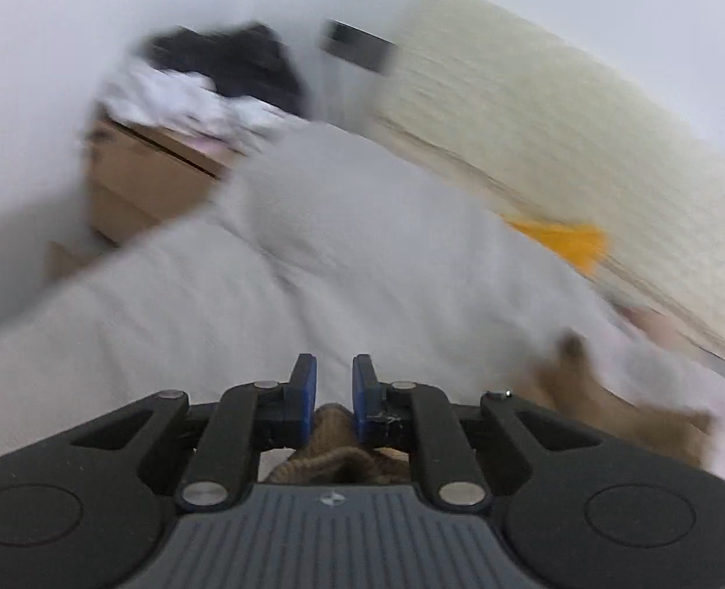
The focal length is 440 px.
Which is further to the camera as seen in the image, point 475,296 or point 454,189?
point 454,189

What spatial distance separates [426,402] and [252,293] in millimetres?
449

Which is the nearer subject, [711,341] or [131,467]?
[131,467]

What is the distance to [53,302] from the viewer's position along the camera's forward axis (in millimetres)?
347

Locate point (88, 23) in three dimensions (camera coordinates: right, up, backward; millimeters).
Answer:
(-538, 531, -626)

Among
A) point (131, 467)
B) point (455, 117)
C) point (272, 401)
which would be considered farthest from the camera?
point (455, 117)

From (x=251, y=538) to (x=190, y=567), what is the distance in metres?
0.01

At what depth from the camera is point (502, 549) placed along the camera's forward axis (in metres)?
0.05

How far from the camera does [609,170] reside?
819 millimetres

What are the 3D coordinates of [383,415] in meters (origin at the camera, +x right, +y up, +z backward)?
(0.005, -0.028, -0.102)

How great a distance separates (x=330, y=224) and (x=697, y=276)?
2.839 feet

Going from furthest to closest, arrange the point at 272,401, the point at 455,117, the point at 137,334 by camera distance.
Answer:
the point at 455,117 > the point at 137,334 > the point at 272,401

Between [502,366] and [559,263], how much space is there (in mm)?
255

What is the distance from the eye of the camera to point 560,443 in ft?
0.27

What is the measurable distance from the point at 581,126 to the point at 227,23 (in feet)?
3.02

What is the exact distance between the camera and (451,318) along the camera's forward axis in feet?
1.97

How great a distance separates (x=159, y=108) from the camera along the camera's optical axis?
72.0cm

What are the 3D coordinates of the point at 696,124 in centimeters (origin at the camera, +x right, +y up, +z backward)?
(82.3, 39.2, -78.8)

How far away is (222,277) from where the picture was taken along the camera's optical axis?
1.693 ft

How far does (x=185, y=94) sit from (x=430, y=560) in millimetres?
870

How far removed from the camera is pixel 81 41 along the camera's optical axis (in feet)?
2.10

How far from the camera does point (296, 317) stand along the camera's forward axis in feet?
1.71

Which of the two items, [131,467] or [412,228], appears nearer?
[131,467]
